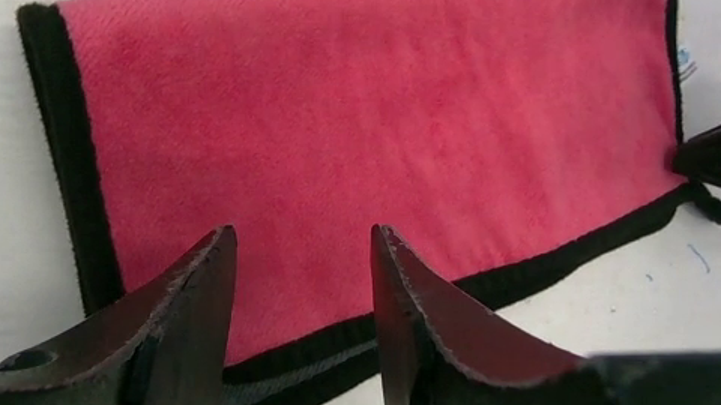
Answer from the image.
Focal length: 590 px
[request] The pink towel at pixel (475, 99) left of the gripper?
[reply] no
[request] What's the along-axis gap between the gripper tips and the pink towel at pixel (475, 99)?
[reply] 3.6 inches
